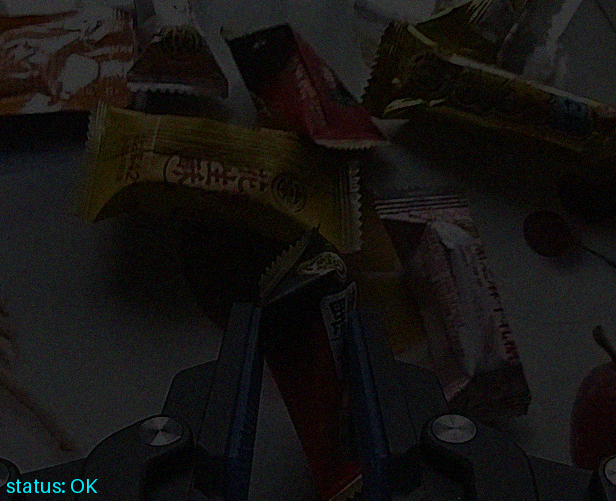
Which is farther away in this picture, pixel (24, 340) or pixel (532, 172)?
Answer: pixel (532, 172)
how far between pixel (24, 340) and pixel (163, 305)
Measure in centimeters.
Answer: 4.0 centimetres
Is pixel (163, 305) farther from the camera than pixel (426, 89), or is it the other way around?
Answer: pixel (426, 89)
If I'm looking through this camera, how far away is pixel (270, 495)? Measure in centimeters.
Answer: 13.6 centimetres
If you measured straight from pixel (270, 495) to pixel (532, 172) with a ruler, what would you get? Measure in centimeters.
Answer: 14.4 centimetres
